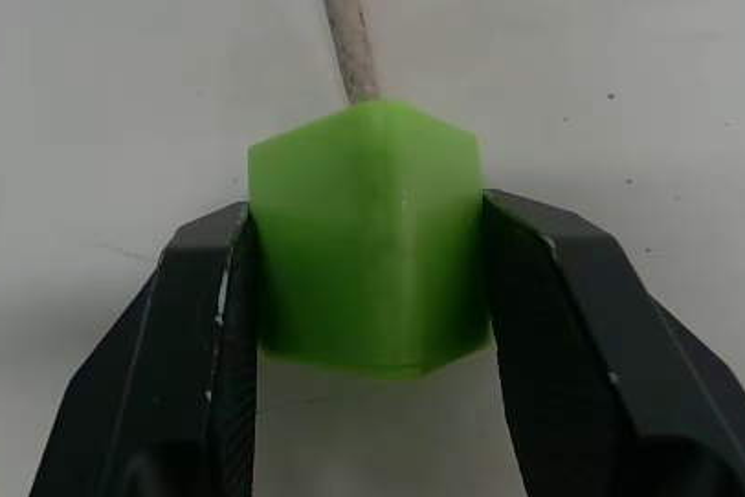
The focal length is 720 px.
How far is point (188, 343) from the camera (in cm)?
6.6
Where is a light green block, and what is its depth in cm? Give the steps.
Pixel: (364, 228)
Edge pixels: (361, 104), (378, 377)
Apparent size = √((378 - 361)² + (377 - 104)²) = 274 px
True size ≈ 3.0 cm
Depth = focal length · true size / apparent size = 720 · 3.0 / 274 = 7.9 cm
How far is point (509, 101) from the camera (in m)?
0.10
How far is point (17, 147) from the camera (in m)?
0.10
